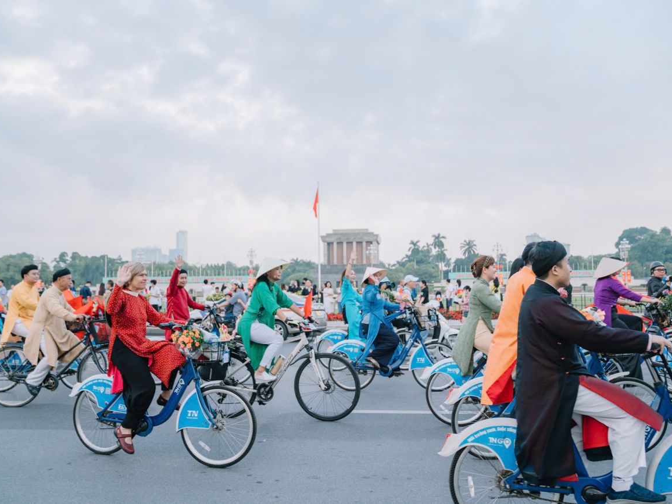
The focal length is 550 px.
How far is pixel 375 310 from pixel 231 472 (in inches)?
127

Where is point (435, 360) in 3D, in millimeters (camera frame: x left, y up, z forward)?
(-1297, -1417, 7161)

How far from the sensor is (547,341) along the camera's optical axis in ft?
9.32

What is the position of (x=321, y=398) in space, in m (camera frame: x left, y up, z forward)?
(0.16, -1.60, 6.01)

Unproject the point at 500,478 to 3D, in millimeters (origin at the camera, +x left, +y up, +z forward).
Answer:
(-918, -1260, 3066)

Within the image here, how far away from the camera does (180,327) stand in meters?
4.80

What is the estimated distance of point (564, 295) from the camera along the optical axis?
204 inches

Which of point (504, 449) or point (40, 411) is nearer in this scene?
point (504, 449)

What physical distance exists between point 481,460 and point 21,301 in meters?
6.65

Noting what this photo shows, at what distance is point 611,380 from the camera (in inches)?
180

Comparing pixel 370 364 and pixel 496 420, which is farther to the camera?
pixel 370 364

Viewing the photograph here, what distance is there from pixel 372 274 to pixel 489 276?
2.37 m

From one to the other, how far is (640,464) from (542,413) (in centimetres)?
58

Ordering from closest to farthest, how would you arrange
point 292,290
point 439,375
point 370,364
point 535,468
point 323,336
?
point 535,468 → point 439,375 → point 370,364 → point 323,336 → point 292,290

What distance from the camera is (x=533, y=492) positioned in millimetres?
3000

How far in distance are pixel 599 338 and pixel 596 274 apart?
357 centimetres

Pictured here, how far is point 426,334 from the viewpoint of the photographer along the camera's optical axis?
767cm

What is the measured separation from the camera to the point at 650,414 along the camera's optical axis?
9.17 ft

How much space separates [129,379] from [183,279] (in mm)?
4337

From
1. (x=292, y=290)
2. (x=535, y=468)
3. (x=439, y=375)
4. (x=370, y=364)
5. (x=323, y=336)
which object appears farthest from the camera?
(x=292, y=290)

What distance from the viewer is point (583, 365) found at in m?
2.95

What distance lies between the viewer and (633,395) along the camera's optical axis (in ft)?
9.32
